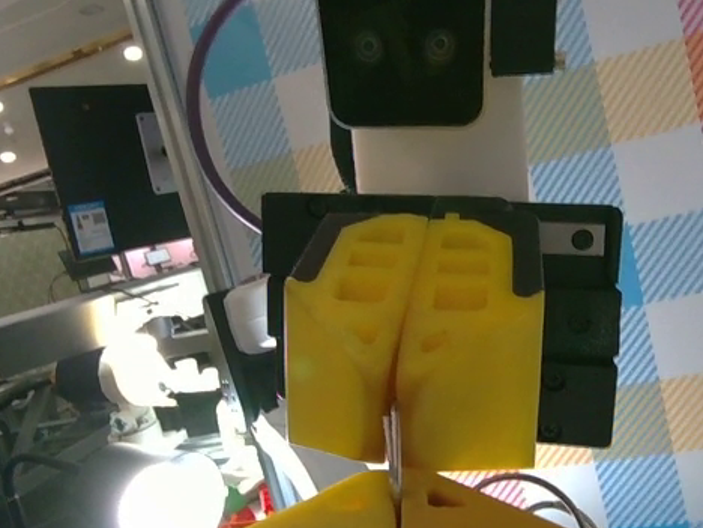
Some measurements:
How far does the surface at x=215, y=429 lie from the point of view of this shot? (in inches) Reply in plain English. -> The distance from the camera to the surface at x=215, y=429 is 52.4 inches.
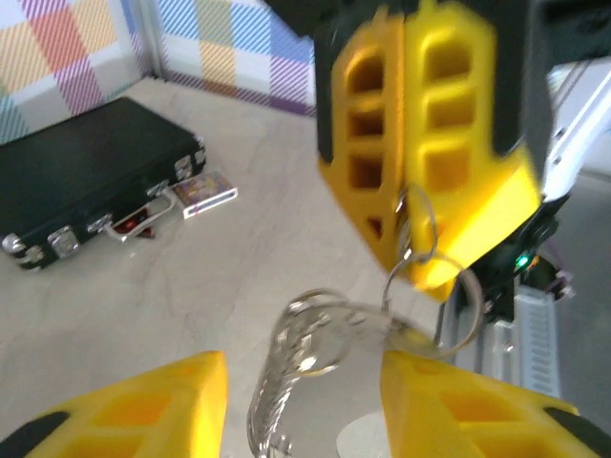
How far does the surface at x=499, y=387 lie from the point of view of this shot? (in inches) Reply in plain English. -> The distance from the camera to the surface at x=499, y=387 is 2.8 inches.
